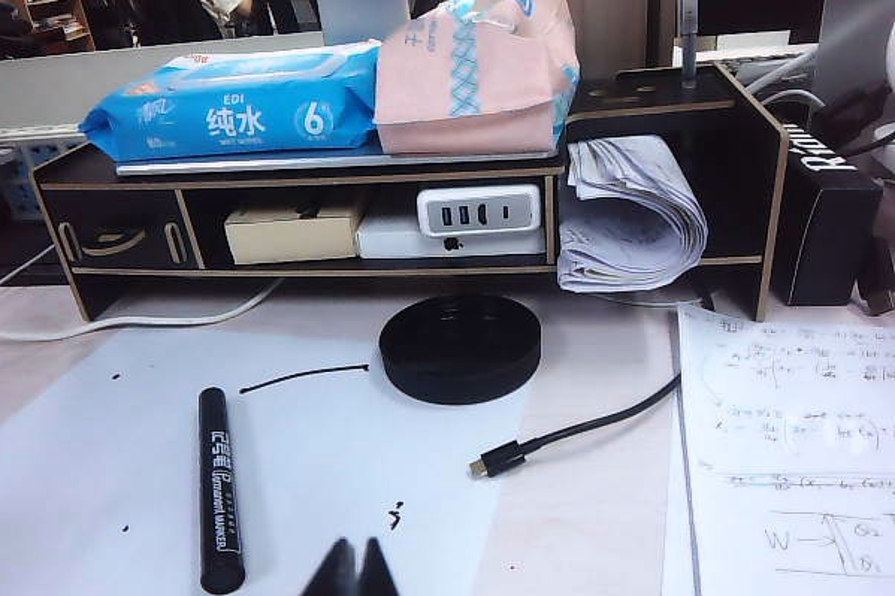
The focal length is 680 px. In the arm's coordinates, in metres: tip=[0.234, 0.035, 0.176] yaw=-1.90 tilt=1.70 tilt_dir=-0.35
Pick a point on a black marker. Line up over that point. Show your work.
Black marker: at (223, 562)
Spot straight below the gripper: below the image
Error right in the image ≈ -0.094 m
Error up in the image ≈ 0.139 m
Image right, in the arm's axes = (cos(yaw), sin(yaw)) = (cos(-1.90), sin(-1.90)) = (-0.323, -0.946)
Image up, in the arm's axes = (-sin(yaw), cos(yaw)) = (0.946, -0.323)
Move = error right × image right + error up × image up = -0.094 × (-0.323, -0.946) + 0.139 × (0.946, -0.323) = (0.162, 0.044) m
New position = tip + move = (0.234, 0.035) + (0.162, 0.044) = (0.396, 0.079) m
Length of the move = √(0.162² + 0.044²) = 0.168 m
Lined up already (within 0.02 m)? 0.168 ≥ 0.02, so no
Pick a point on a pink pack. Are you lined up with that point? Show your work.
Pink pack: at (478, 76)
Spot straight below the gripper: below the image
Error right in the image ≈ 0.037 m
Error up in the image ≈ 0.343 m
Image right, in the arm's axes = (cos(yaw), sin(yaw)) = (cos(-1.90), sin(-1.90)) = (-0.323, -0.946)
Image up, in the arm's axes = (-sin(yaw), cos(yaw)) = (0.946, -0.323)
Move = error right × image right + error up × image up = 0.037 × (-0.323, -0.946) + 0.343 × (0.946, -0.323) = (0.313, -0.146) m
New position = tip + move = (0.234, 0.035) + (0.313, -0.146) = (0.547, -0.111) m
Length of the move = √(0.313² + (-0.146)²) = 0.345 m
Lined up (within 0.02 m)? 0.345 ≥ 0.02, so no
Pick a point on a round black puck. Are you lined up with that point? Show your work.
Round black puck: at (451, 348)
Spot straight below the gripper: below the image
Error right in the image ≈ 0.006 m
Error up in the image ≈ 0.292 m
Image right, in the arm's axes = (cos(yaw), sin(yaw)) = (cos(-1.90), sin(-1.90)) = (-0.323, -0.946)
Image up, in the arm's axes = (-sin(yaw), cos(yaw)) = (0.946, -0.323)
Move = error right × image right + error up × image up = 0.006 × (-0.323, -0.946) + 0.292 × (0.946, -0.323) = (0.274, -0.100) m
New position = tip + move = (0.234, 0.035) + (0.274, -0.100) = (0.508, -0.065) m
Length of the move = √(0.274² + (-0.100)²) = 0.292 m
Lined up (within 0.02 m)? 0.292 ≥ 0.02, so no
